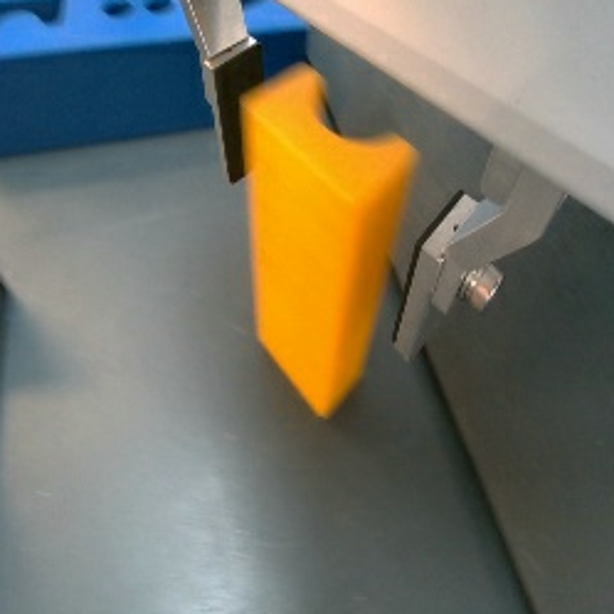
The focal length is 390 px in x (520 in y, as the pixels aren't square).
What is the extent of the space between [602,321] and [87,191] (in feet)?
0.91

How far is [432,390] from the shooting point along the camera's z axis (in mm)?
193

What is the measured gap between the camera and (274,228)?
5.38 inches

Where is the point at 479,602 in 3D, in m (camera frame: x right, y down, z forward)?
(0.068, 0.088, 0.151)

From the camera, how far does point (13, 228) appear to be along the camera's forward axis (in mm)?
227

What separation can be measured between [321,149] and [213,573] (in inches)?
5.01

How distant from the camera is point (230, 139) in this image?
0.455ft

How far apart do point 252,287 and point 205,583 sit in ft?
0.37

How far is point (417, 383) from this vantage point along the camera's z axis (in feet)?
0.64

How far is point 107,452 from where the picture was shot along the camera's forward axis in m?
0.17

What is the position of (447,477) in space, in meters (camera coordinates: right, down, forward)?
(0.063, 0.058, 0.173)

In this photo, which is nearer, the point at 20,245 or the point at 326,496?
the point at 326,496

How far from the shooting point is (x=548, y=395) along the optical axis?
0.15 m

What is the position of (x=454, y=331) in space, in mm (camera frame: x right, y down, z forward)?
(71, 9, 184)

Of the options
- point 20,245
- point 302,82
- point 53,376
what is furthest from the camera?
point 20,245

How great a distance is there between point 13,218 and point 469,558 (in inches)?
11.15

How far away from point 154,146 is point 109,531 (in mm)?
191

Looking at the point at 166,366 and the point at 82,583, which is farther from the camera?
the point at 166,366

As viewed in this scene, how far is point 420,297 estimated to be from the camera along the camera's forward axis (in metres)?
0.12

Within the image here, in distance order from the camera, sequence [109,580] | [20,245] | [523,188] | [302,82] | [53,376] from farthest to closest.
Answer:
[20,245], [53,376], [109,580], [302,82], [523,188]

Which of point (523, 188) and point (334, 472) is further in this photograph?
point (334, 472)

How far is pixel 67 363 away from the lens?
18.8 centimetres

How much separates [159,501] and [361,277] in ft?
0.37
